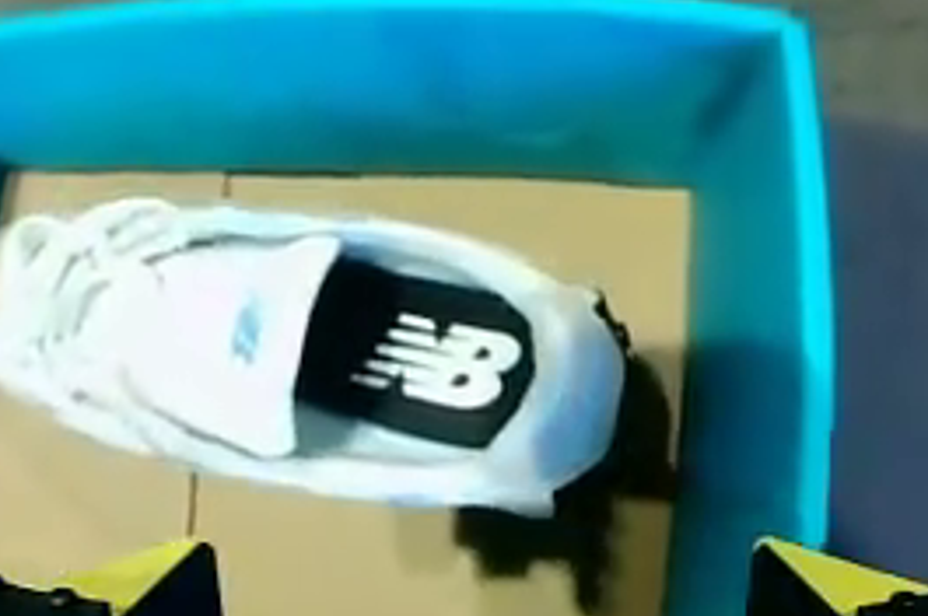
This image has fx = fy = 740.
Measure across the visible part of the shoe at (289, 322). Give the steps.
Physical size: about 8.1 cm
Edge pixels: (270, 486), (302, 218)
Apparent size = sqrt((302 - 270)^2 + (486 - 218)^2) = 270 px
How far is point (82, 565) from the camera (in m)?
0.296
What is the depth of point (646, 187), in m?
0.318
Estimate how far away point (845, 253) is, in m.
0.313
